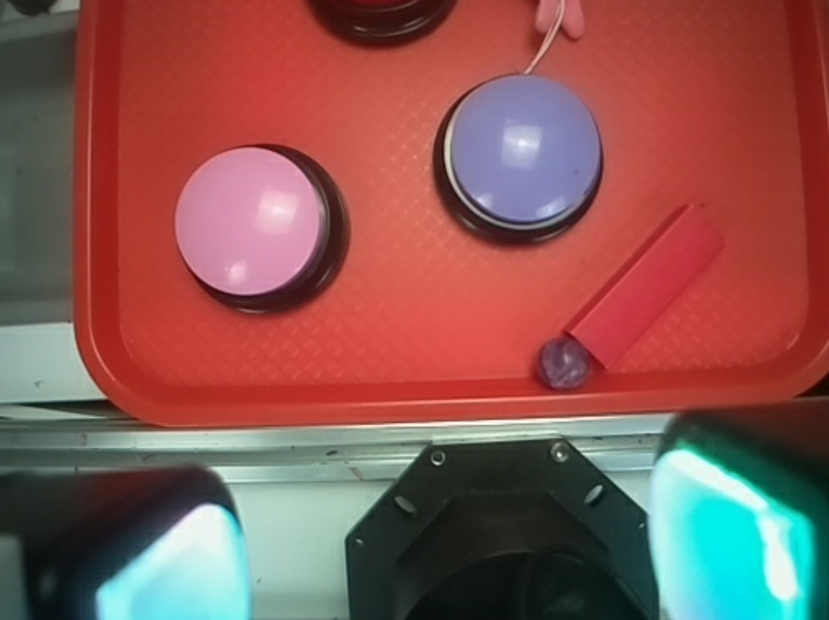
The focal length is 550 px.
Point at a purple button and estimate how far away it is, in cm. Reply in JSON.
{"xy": [522, 144], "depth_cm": 25.6}
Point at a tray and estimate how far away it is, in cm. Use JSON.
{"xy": [702, 66], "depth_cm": 28.8}
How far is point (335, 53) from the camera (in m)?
0.292
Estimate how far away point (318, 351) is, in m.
0.291
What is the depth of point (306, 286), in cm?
27.7
